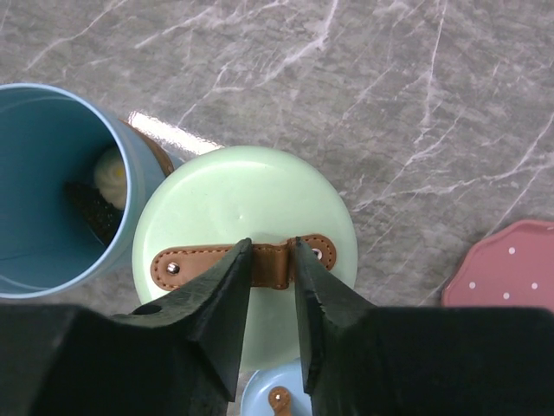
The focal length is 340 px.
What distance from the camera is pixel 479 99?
1.100 feet

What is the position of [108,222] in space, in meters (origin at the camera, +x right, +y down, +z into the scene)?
(-0.146, 0.014, 0.281)

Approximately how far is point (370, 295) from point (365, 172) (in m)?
0.12

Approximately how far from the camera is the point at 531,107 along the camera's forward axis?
338 millimetres

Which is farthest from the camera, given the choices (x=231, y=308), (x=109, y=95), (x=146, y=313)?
(x=109, y=95)

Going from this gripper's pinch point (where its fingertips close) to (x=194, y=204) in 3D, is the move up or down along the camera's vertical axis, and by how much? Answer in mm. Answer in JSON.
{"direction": "up", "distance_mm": 19}

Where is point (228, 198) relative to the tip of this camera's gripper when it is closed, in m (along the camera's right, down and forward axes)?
(-0.020, -0.022, 0.007)

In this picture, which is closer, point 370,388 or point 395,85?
point 370,388

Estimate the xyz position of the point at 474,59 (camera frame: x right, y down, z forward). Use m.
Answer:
(0.190, -0.146, 0.335)

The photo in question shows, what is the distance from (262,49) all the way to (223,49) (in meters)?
0.04

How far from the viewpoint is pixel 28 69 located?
1.034 feet

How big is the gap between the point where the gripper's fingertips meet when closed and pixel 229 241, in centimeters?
1.9

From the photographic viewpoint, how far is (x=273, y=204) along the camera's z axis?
15.6 cm

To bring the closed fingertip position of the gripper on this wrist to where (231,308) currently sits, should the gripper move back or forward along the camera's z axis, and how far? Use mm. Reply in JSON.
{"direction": "back", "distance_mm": 45}

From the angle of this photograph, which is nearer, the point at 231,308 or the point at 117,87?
the point at 231,308

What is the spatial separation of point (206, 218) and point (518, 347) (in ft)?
0.45

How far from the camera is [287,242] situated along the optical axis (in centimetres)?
15.0

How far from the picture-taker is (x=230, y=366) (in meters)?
0.10

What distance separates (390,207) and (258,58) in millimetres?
192

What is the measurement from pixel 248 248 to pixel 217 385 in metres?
0.06

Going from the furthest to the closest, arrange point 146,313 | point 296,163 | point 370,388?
1. point 296,163
2. point 146,313
3. point 370,388

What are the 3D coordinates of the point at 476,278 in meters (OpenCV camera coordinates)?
(0.184, 0.069, 0.322)

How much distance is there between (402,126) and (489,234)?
138 millimetres

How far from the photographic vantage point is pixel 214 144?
0.32 metres

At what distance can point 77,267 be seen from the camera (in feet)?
0.73

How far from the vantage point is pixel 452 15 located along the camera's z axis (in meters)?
0.34
